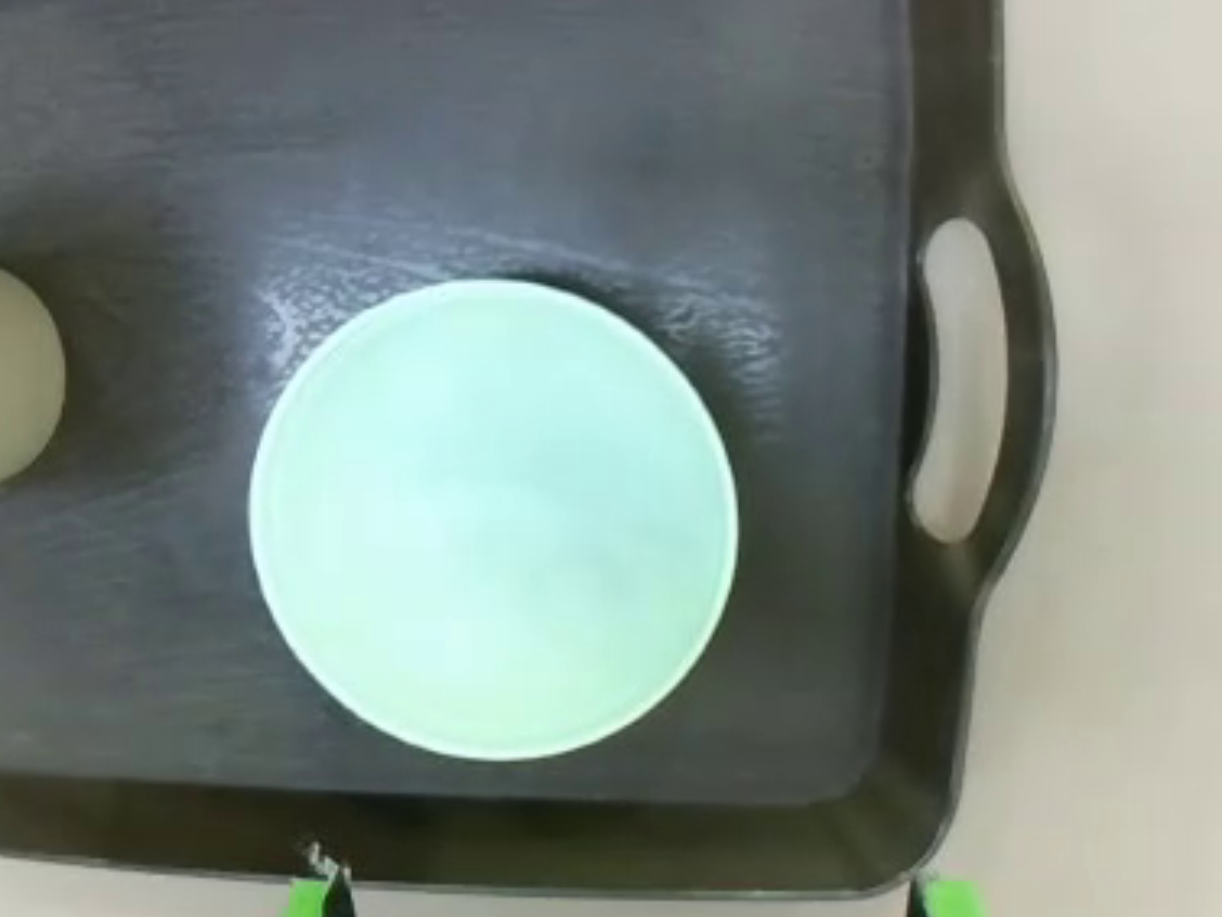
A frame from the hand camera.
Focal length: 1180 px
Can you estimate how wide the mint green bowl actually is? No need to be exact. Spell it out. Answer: one hundred thirteen millimetres
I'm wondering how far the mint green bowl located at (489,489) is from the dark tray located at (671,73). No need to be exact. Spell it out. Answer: one hundred twenty millimetres
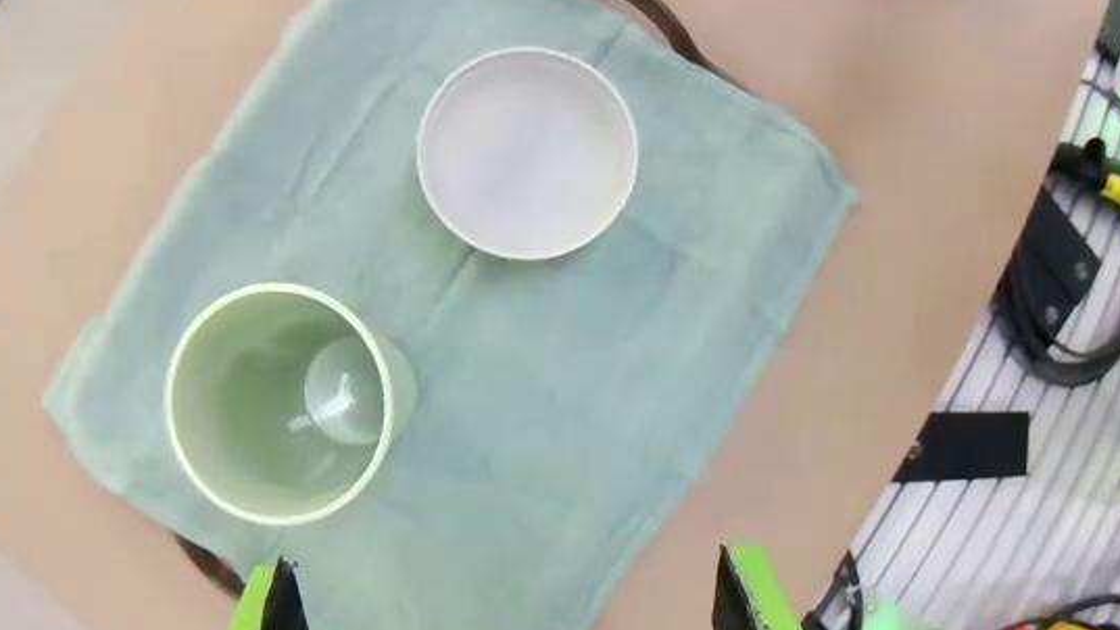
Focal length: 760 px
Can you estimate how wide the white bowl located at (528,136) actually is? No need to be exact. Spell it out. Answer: one hundred sixteen millimetres
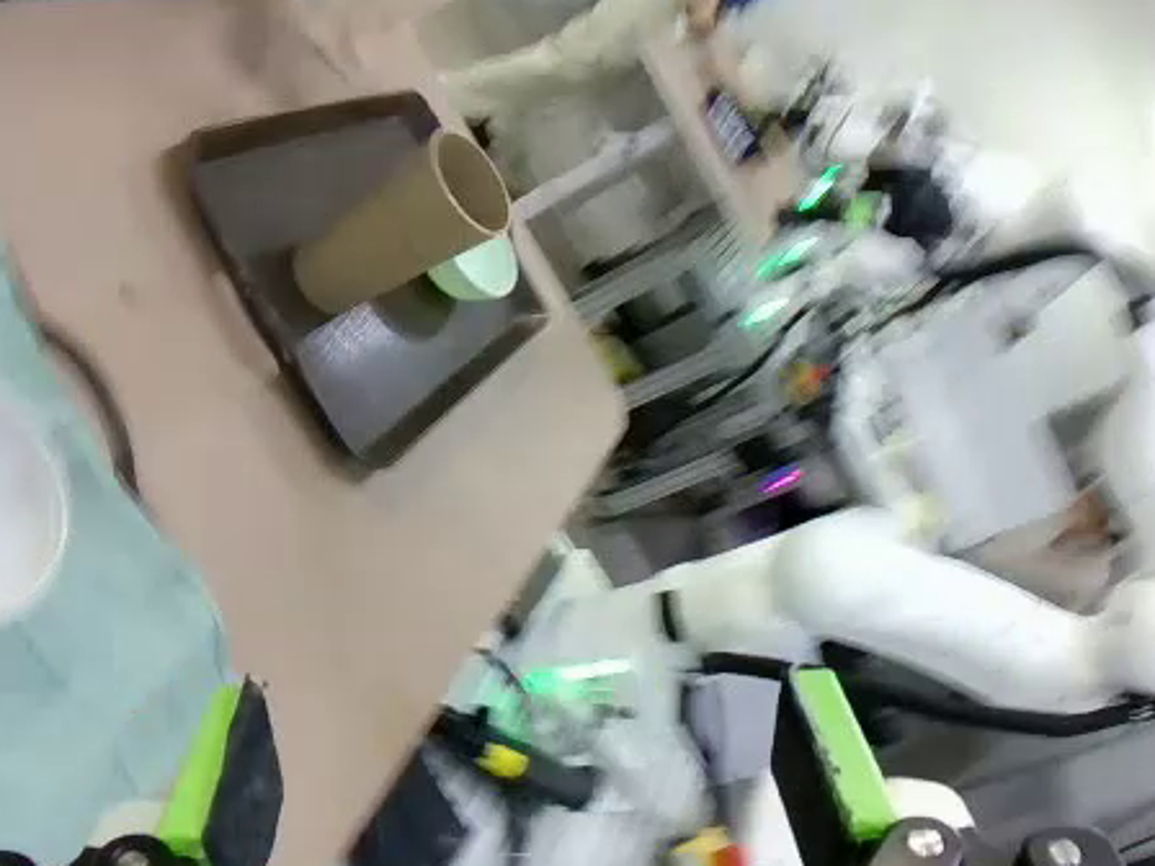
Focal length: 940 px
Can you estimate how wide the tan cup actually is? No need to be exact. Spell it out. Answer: sixty-seven millimetres
